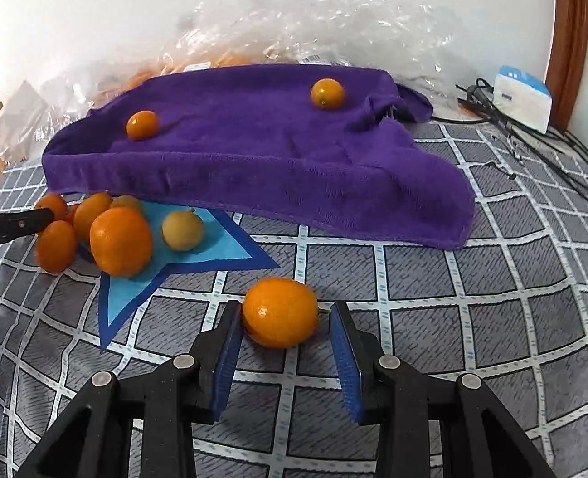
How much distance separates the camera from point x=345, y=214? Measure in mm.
150 millimetres
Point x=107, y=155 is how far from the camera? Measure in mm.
177 millimetres
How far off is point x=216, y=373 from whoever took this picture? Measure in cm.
7.2 centimetres
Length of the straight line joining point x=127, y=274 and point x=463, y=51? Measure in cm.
54.7 centimetres
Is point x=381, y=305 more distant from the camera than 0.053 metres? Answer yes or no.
Yes
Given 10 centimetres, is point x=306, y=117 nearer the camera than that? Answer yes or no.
No
